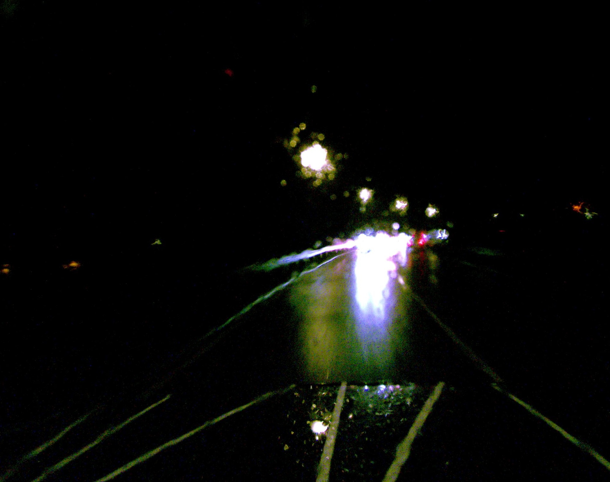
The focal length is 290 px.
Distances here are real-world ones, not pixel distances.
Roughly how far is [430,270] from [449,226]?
36.2 metres

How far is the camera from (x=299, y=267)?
15.7 m

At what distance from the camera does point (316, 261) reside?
715 inches

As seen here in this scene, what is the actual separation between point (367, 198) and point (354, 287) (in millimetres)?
34454

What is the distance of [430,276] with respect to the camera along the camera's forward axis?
10820 mm

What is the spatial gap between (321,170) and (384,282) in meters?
12.2

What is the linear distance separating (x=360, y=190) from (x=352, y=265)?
29275mm

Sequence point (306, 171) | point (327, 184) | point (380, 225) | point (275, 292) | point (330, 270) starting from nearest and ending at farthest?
point (275, 292) → point (330, 270) → point (306, 171) → point (327, 184) → point (380, 225)

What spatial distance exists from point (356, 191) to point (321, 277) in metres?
33.4

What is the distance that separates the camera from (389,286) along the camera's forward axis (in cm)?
925

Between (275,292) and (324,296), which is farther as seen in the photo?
(275,292)

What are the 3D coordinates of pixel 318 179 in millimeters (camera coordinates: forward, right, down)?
(21262, 1007, -4518)

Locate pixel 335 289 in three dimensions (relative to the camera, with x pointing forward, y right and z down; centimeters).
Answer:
(907, 97, 152)

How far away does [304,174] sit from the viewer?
18.8m

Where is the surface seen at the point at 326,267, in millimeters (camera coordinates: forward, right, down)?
(15355, 1123, 1408)

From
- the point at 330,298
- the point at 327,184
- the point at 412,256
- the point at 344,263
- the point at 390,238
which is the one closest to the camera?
the point at 330,298

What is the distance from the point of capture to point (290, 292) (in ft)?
29.6

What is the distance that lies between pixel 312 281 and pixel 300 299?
2.84 m

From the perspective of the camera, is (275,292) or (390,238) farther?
(390,238)

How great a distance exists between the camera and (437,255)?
2097 cm

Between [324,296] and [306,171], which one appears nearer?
[324,296]

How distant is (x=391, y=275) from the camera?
1170 cm

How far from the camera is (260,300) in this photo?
775 cm
